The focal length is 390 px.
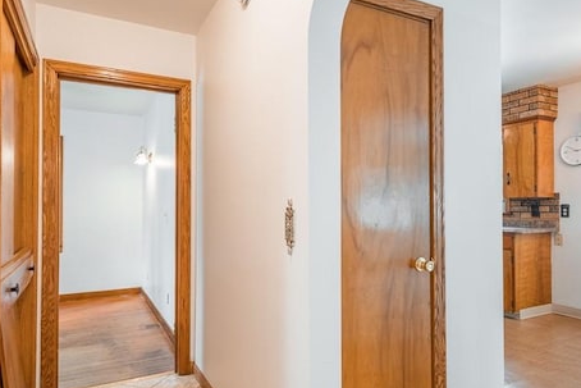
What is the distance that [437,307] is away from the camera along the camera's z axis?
1759 mm

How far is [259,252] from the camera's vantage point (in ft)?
5.45

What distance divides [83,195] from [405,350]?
460 centimetres

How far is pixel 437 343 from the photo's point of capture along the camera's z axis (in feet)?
5.78

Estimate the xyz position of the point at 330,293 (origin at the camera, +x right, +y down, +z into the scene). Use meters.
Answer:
(0.14, 0.34, 1.30)

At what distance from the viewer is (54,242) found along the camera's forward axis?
7.82 feet

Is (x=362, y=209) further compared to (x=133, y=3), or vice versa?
(x=133, y=3)

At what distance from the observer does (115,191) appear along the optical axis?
16.9 ft

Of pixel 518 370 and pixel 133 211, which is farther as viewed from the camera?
pixel 133 211

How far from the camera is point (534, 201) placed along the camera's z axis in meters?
4.59

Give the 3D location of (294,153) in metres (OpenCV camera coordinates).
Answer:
(0.02, -0.14, 1.37)

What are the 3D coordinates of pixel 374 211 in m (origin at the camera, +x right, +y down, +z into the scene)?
(0.35, 0.08, 1.63)

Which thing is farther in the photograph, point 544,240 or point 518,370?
point 544,240

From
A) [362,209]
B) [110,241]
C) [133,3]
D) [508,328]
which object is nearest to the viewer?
[362,209]

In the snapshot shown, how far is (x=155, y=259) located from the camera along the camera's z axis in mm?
4223

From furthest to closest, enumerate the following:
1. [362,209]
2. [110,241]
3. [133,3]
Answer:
[110,241] → [133,3] → [362,209]

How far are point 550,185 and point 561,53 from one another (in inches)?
60.8

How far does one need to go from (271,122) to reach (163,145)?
2.55 m

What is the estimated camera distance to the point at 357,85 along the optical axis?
161 centimetres

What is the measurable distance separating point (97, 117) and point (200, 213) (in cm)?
330

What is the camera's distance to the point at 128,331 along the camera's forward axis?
3637mm

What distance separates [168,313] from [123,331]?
20.3 inches

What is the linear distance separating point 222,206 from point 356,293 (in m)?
0.95
